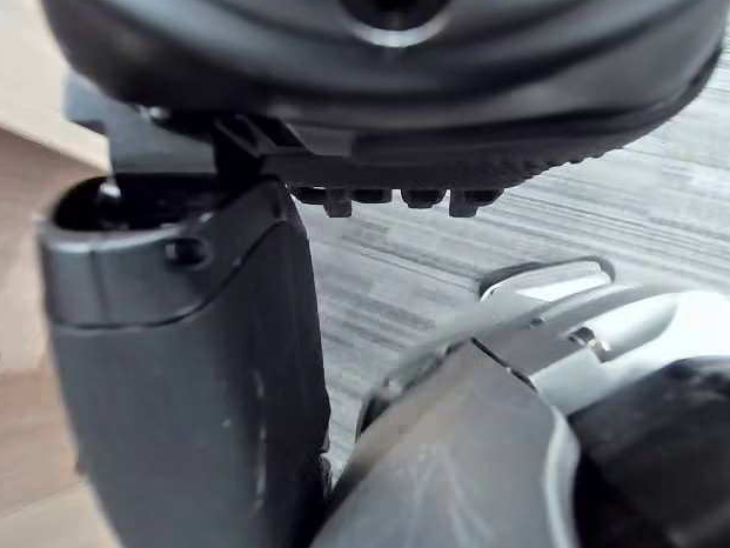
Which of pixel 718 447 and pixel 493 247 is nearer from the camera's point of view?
pixel 718 447

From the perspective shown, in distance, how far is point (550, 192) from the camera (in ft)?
1.940

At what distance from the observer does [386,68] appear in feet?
0.145

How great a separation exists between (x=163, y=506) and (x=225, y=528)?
1.0 cm

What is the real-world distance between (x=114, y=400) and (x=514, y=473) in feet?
0.181

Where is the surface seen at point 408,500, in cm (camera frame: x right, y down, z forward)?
(0.7, 3.4, 5.3)

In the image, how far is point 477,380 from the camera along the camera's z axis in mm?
69

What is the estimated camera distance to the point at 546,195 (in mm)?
592

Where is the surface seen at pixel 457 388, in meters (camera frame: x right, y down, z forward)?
(0.018, 0.022, 0.069)

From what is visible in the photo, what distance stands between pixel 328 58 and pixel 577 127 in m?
0.038

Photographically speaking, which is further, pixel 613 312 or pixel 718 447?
pixel 613 312

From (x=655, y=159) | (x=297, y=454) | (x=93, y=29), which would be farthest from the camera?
(x=655, y=159)

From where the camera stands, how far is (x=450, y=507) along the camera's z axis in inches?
1.93

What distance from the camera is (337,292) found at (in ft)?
2.163

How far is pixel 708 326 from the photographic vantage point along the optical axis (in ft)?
0.199

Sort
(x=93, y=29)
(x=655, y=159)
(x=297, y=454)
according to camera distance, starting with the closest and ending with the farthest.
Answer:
(x=93, y=29)
(x=297, y=454)
(x=655, y=159)

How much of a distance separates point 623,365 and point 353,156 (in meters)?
0.058

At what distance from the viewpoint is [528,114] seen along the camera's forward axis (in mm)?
50

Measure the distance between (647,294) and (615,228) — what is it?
1.896ft

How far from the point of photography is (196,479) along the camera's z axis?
5.4 cm

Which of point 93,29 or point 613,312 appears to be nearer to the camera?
point 93,29

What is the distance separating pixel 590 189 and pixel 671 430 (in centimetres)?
64.0

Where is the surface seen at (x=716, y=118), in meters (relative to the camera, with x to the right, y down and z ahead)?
(0.542, -0.240, 0.537)
